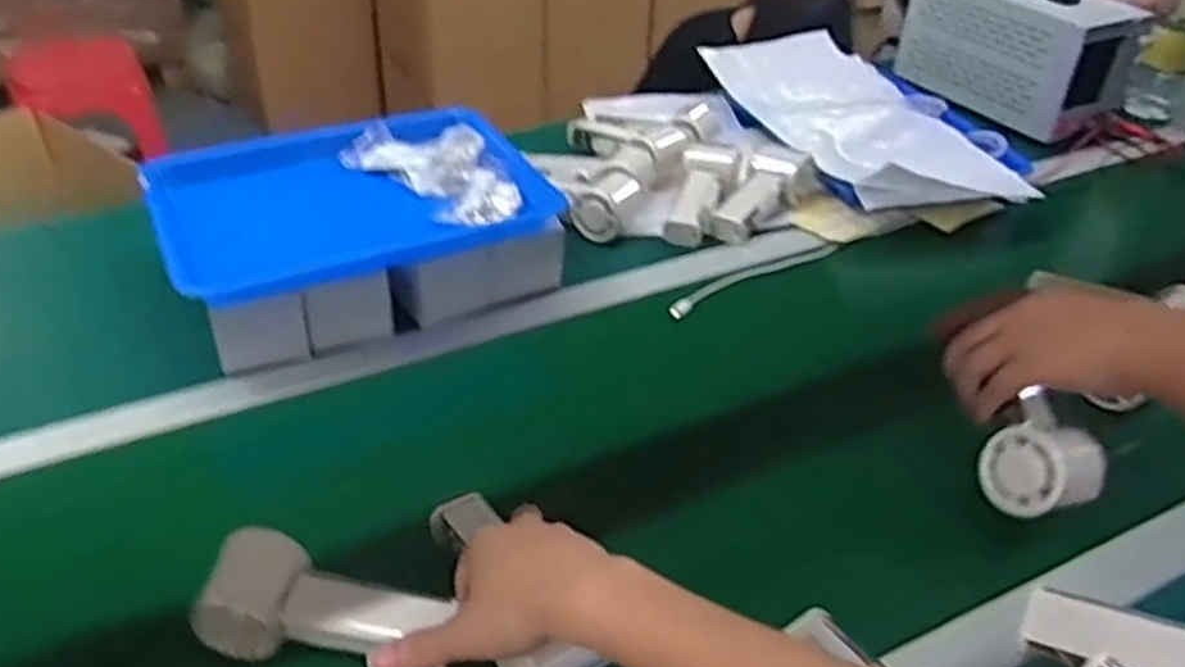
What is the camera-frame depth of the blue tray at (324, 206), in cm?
87.5
